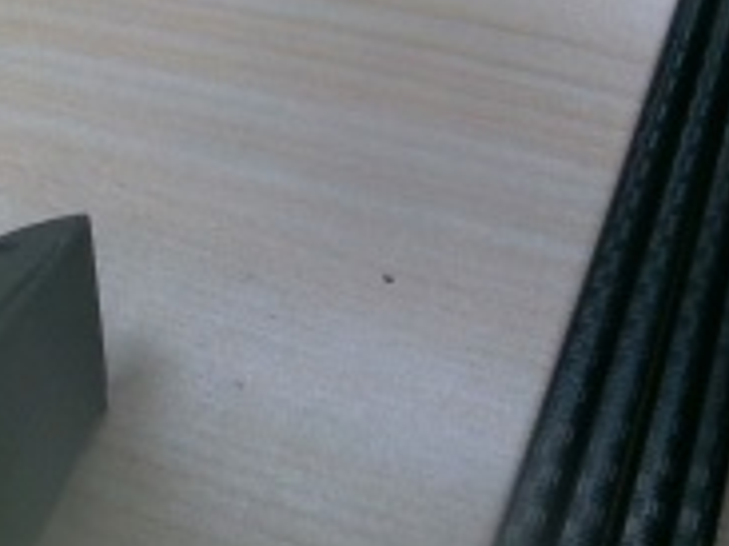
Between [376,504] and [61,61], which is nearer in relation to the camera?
[376,504]

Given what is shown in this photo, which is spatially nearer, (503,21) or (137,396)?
(137,396)

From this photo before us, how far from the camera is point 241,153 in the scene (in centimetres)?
11.9

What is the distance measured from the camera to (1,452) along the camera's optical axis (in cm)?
6.8

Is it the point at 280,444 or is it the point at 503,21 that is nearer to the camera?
the point at 280,444

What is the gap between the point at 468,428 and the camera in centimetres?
10.3

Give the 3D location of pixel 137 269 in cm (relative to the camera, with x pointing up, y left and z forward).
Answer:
(0.1, 2.9, 11.2)

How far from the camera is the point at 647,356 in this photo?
4.14 inches

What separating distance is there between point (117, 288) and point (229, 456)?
26 mm

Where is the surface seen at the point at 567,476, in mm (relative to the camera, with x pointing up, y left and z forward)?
(-23, -23, 100)

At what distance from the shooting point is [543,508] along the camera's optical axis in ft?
0.32

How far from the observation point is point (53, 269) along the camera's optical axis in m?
0.07

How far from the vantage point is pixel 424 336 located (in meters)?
0.11

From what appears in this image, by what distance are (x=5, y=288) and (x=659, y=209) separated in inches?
3.22

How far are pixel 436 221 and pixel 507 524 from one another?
39 mm

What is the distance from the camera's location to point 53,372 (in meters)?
0.08

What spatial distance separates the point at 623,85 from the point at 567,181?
0.02 m

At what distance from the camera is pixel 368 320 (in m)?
0.11

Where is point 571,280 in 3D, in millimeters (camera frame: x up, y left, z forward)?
(-1, -26, 111)

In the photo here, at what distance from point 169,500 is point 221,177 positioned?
0.140 feet
